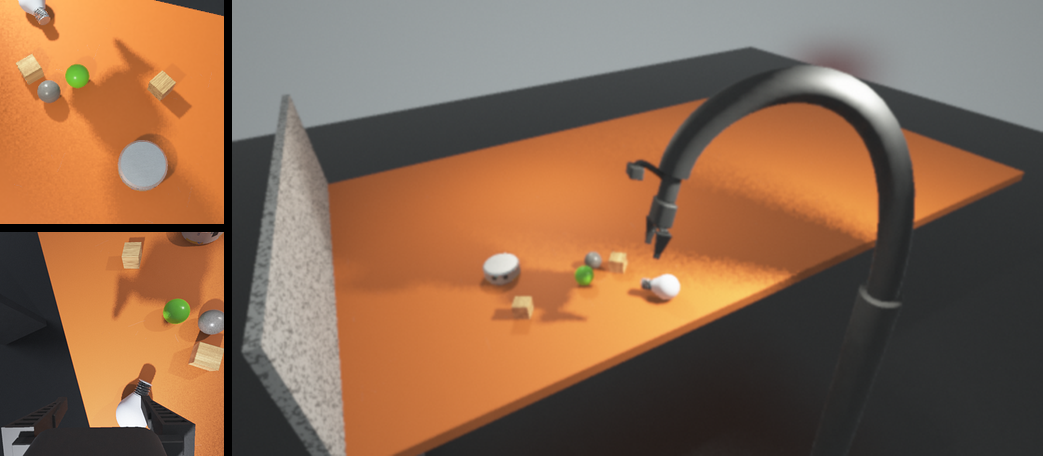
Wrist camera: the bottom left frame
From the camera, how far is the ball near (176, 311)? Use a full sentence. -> From the viewpoint of this photo, the ball near (176, 311) is 248 mm away.
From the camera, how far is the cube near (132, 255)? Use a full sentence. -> From the viewpoint of this photo, the cube near (132, 255) is 302 mm away.
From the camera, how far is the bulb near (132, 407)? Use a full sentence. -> From the viewpoint of this photo, the bulb near (132, 407) is 227 mm away.
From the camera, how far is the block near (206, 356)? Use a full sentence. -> From the viewpoint of this photo, the block near (206, 356) is 231 mm away.
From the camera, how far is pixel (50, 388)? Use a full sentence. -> From the viewpoint of this photo, pixel (50, 388) is 1313 mm away.
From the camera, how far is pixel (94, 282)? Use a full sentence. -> From the viewpoint of this photo, pixel (94, 282) is 351 mm away.
